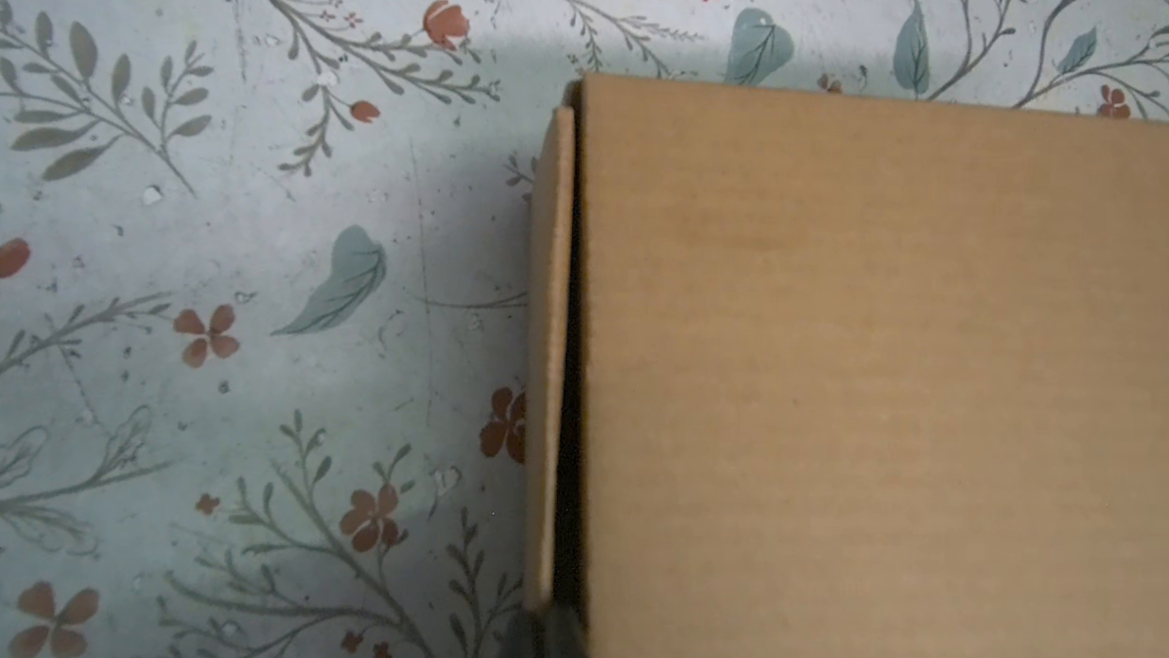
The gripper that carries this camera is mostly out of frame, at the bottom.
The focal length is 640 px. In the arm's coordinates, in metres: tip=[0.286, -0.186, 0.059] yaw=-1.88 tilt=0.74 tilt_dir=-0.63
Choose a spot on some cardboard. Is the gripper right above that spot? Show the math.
Cardboard: at (976, 487)
Spot straight below the gripper: (473, 585)
Offset right in the image ≈ 0.073 m
Offset up in the image ≈ 0.020 m
Image right, in the arm's axes = (cos(yaw), sin(yaw)) = (cos(-1.88), sin(-1.88)) = (-0.304, -0.953)
Image up, in the arm's axes = (-sin(yaw), cos(yaw)) = (0.953, -0.304)
Move = offset right × image right + offset up × image up = 0.073 × (-0.304, -0.953) + 0.020 × (0.953, -0.304) = (-0.003, -0.076) m
New position = tip + move = (0.286, -0.186) + (-0.003, -0.076) = (0.283, -0.262) m
Length of the move = √((-0.003)² + (-0.076)²) = 0.076 m
Lined up (within 0.02 m)? 0.076 ≥ 0.02, so no
